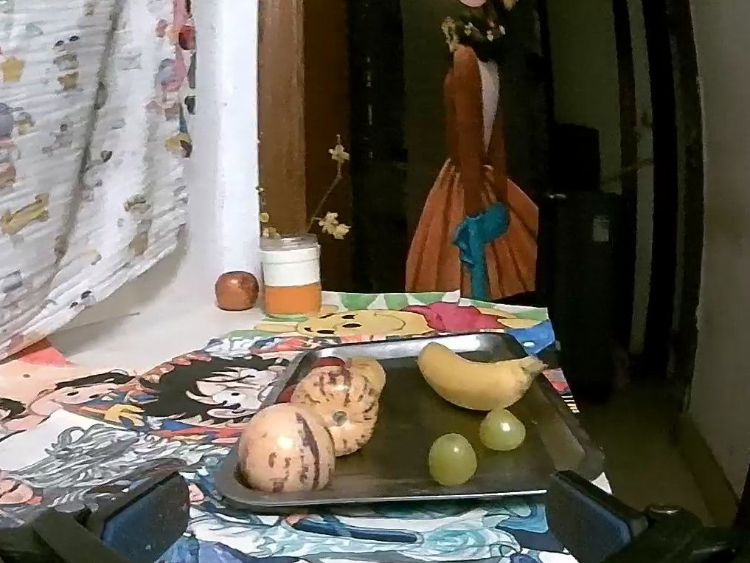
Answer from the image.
Measuring how far the yellow banana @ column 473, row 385 is from the large pale round fruit @ column 285, row 448, with the tape's end hooked on the large pale round fruit @ column 285, row 448, which way does the tape run across the photo: left or right?
Right
From the camera's viewpoint, on which side of the large pale round fruit @ column 285, row 448 is the yellow banana not located: left or right?
Left
